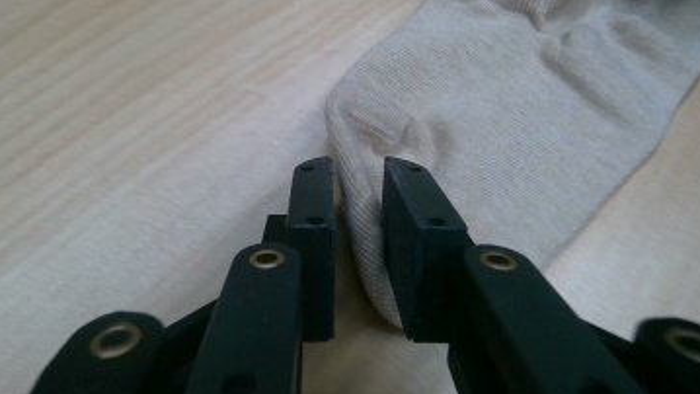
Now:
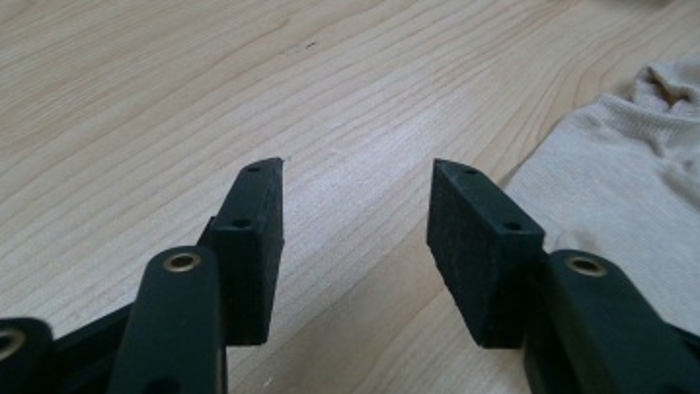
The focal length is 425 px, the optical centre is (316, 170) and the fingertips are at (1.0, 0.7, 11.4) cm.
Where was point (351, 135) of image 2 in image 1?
[273, 67]
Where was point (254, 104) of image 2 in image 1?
[147, 33]
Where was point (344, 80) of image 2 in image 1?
out of view
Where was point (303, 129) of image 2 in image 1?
[210, 62]
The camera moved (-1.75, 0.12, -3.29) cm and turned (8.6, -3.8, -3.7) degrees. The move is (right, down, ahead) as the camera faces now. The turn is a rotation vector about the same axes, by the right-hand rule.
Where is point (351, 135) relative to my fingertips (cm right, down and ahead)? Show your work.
In image 1: (273, 67)
Lens distortion: small
With the camera's turn undone = (273, 67) rotated by (-8.6, 3.8, 3.7) degrees = (307, 131)
Disparity in x = 307 − 351 = -44 px
Pixels from centre = 307 − 316 = -9 px
Depth = (focal length × move right − pixels from centre × move ahead) / disparity = (425 × (-1.75) − (-9) × (-3.29)) / (-44) = (-743.75 − 29.61) / (-44) = -773.36 / (-44) = 17.6 cm
Right of the camera = (x − centre x) × depth / focal length = (351 − 316) × 17.6 / 425 = 1.4 cm
Down from the camera = (y − centre y) × depth / focal length = (135 − 170) × 17.6 / 425 = -1.4 cm
From the fingertips = (right, down, depth) − fingertips = (1.4, -1.4, 17.6) − (1.0, 0.7, 11.4) = (0.4, -2.1, 6.2) cm
Between the fingers? no
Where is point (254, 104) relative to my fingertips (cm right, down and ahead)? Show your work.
In image 1: (147, 33)
Lens distortion: small
With the camera's turn undone = (147, 33) rotated by (-8.6, 3.8, 3.7) degrees = (191, 94)
Disparity in x = 191 − 254 = -63 px
Pixels from centre = 191 − 316 = -125 px
Depth = (focal length × move right − pixels from centre × move ahead) / disparity = (425 × (-1.75) − (-125) × (-3.29)) / (-63) = (-743.75 − 411.25) / (-63) = -1155 / (-63) = 18.3 cm
Right of the camera = (x − centre x) × depth / focal length = (254 − 316) × 18.3 / 425 = -2.7 cm
Down from the camera = (y − centre y) × depth / focal length = (104 − 170) × 18.3 / 425 = -2.8 cm
From the fingertips = (right, down, depth) − fingertips = (-2.7, -2.8, 18.3) − (1.0, 0.7, 11.4) = (-3.7, -3.5, 6.9) cm
Between the fingers? no
